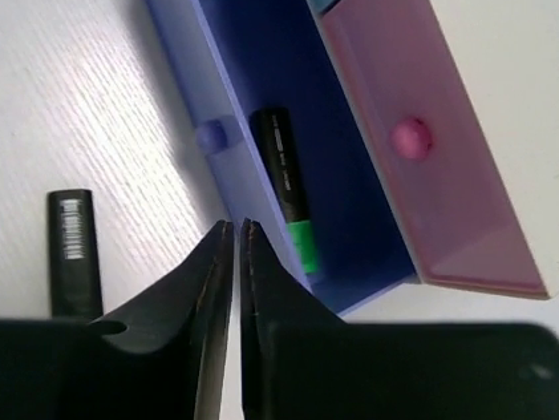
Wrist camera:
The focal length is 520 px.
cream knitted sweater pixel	not in the image
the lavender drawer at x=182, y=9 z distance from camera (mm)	264
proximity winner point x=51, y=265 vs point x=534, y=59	point x=534, y=59
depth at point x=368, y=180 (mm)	363
